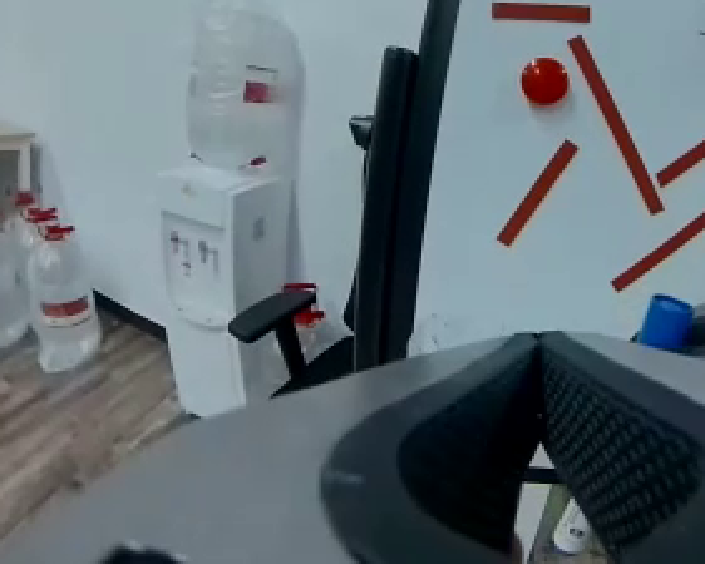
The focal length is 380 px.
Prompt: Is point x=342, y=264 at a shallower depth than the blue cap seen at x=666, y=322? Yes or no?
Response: no

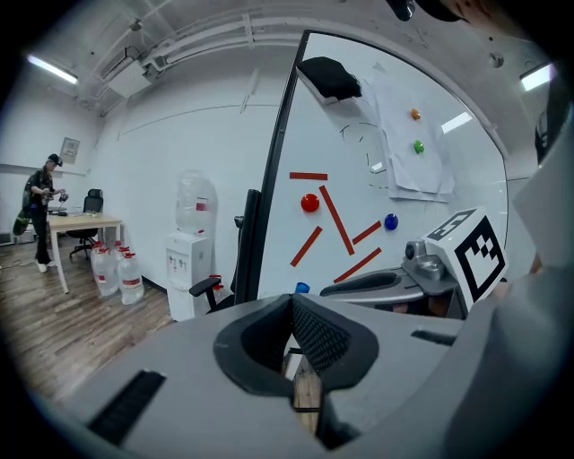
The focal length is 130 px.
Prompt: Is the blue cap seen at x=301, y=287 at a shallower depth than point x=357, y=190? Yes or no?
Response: yes

